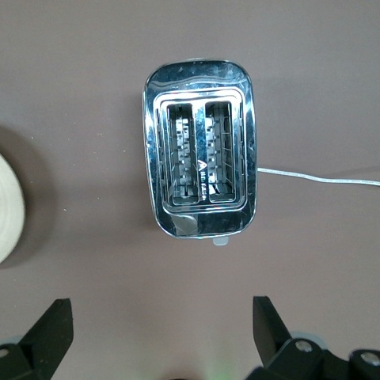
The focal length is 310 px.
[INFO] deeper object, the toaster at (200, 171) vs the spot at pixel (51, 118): The spot at pixel (51, 118)
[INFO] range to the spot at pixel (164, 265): 634 mm
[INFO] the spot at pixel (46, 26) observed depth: 551 mm
